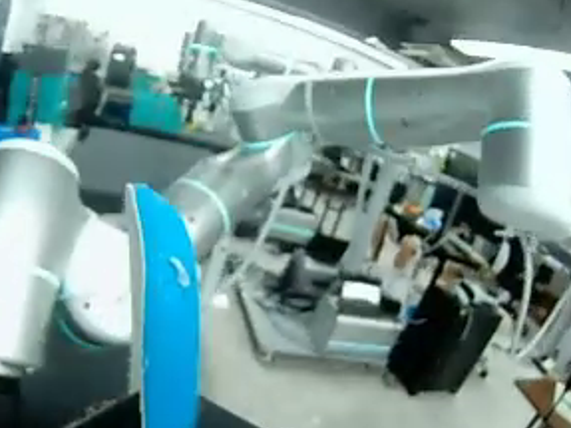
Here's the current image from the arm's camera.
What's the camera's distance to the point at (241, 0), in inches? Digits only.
167.0
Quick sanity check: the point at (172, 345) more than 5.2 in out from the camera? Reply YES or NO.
NO
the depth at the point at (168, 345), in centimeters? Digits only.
8.6
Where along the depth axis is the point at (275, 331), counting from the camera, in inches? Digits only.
83.9
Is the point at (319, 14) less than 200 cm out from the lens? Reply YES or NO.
NO
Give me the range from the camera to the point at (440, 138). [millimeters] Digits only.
508
